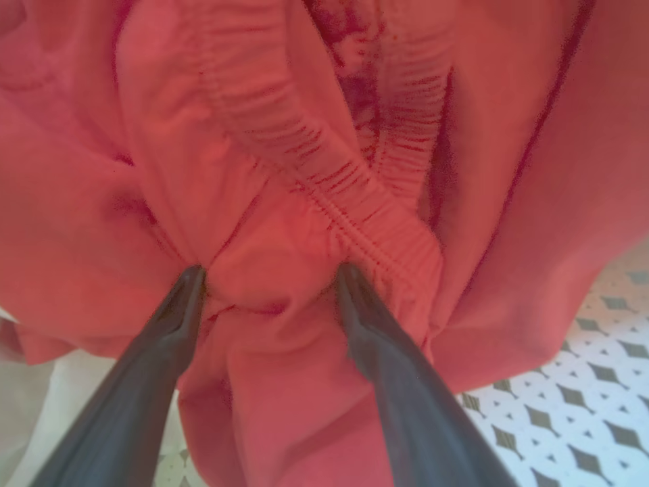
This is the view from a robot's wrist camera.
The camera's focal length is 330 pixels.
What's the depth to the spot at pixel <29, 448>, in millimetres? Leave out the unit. 115
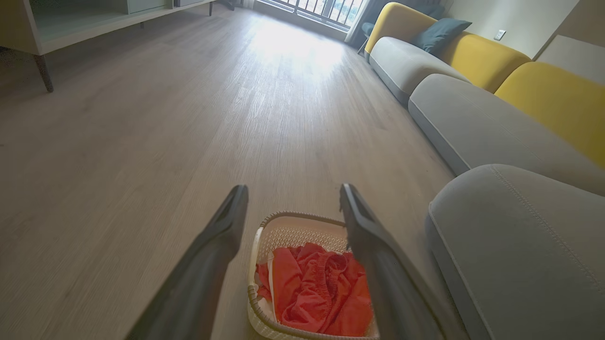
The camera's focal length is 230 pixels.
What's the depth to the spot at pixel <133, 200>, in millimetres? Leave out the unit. 588
